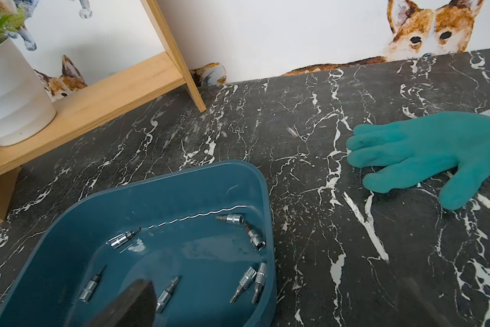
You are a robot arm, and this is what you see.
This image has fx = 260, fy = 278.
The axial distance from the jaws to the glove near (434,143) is 20.3 cm.
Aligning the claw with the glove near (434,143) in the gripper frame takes 17.9 cm right and 4.4 cm down.
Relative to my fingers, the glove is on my right.
